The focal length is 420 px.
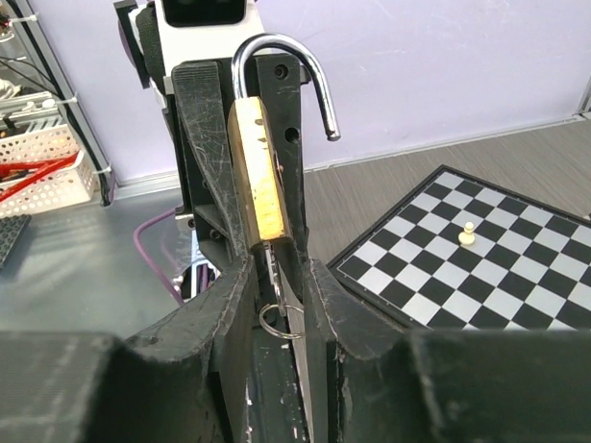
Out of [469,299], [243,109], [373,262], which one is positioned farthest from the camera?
[373,262]

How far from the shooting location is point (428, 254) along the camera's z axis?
58.6 centimetres

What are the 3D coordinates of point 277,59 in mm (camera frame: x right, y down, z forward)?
(-9, -80, 204)

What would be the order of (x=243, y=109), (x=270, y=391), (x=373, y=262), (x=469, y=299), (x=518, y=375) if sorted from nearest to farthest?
1. (x=518, y=375)
2. (x=243, y=109)
3. (x=270, y=391)
4. (x=469, y=299)
5. (x=373, y=262)

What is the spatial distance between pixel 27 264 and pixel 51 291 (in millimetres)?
96

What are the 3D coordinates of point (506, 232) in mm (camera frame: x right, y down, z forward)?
(303, 15, 601)

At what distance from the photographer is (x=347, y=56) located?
74.2 cm

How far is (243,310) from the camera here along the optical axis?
0.115 m

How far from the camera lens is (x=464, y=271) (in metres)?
0.557

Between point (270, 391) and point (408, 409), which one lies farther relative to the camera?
point (270, 391)

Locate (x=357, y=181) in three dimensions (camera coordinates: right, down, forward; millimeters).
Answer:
(110, -73, 753)

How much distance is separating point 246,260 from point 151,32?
5.56 inches

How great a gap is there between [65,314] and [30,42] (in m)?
0.415

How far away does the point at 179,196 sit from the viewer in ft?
2.547

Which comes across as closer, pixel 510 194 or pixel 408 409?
pixel 408 409

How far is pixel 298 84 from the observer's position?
207 millimetres

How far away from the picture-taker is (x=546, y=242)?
1.903 ft

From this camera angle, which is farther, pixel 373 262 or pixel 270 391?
pixel 373 262

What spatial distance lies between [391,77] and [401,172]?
7.30 inches

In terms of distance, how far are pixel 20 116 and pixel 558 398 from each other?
1330 millimetres

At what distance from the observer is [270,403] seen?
47.3 centimetres

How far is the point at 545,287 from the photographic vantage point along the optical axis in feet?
1.727

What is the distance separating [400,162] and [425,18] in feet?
0.827
